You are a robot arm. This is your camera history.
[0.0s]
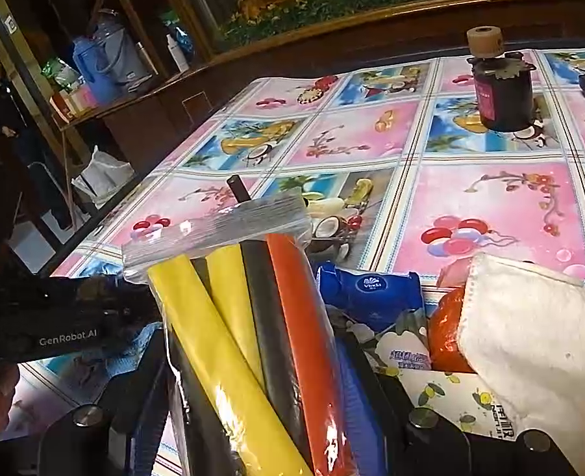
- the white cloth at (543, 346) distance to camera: 140 millimetres
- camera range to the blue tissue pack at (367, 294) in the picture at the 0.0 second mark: 198 millimetres
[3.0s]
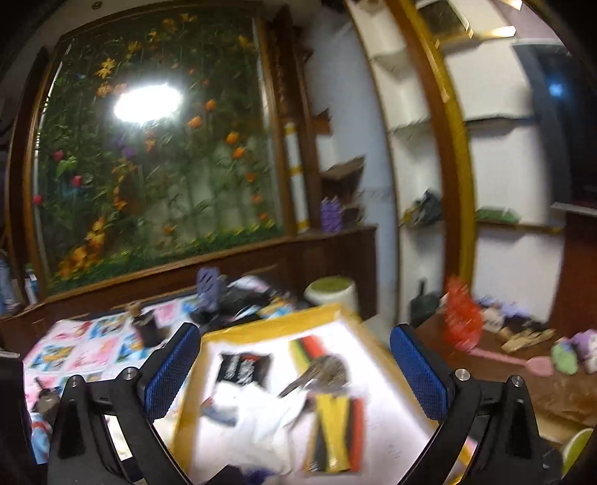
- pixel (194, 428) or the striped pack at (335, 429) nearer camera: the striped pack at (335, 429)
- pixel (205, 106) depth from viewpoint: 1163 millimetres
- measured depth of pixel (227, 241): 1384 millimetres
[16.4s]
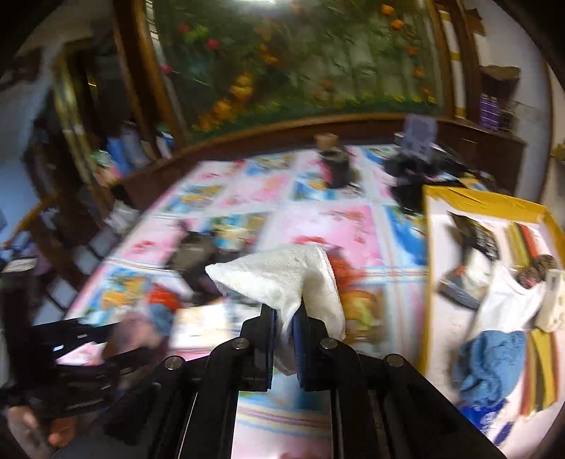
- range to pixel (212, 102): 1138 millimetres
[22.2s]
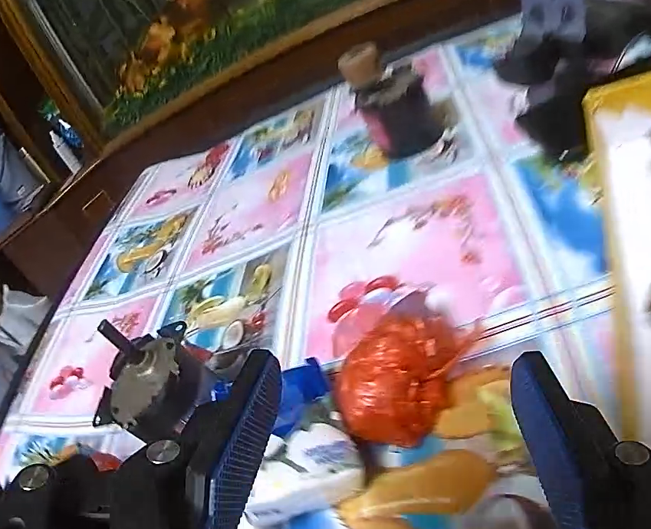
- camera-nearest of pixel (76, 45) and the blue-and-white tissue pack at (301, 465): the blue-and-white tissue pack at (301, 465)
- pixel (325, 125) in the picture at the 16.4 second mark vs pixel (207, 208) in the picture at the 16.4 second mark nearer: pixel (207, 208) in the picture at the 16.4 second mark
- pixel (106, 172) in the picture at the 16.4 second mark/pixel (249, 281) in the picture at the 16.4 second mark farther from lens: pixel (106, 172) in the picture at the 16.4 second mark
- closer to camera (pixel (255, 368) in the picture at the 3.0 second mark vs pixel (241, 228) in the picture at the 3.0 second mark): pixel (255, 368) in the picture at the 3.0 second mark
